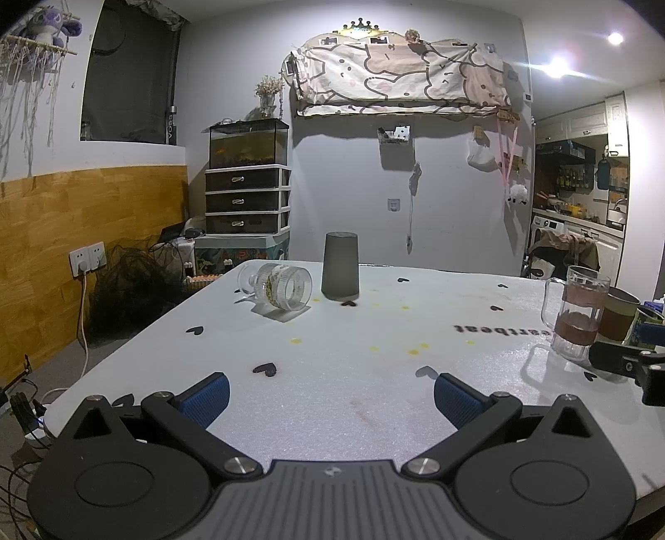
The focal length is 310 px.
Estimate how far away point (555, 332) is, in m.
0.394
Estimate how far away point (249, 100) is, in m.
1.197
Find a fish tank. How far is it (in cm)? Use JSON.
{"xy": [254, 141], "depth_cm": 111.5}
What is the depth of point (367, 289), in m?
0.638
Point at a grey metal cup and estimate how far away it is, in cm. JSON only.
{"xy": [340, 283], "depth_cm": 59.2}
